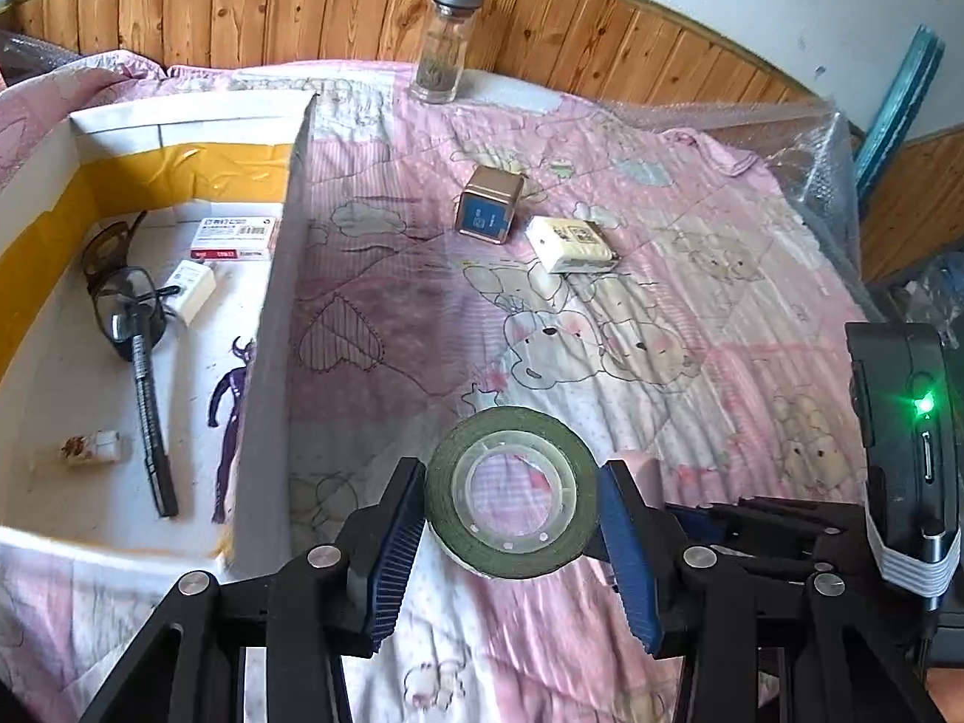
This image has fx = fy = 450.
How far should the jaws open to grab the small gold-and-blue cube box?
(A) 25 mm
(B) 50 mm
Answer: (B) 50 mm
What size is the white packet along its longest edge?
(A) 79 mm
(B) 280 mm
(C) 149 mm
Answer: (A) 79 mm
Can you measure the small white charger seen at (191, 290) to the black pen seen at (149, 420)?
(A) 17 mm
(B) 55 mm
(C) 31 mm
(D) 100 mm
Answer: (D) 100 mm
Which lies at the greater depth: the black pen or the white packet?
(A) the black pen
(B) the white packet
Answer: (B) the white packet
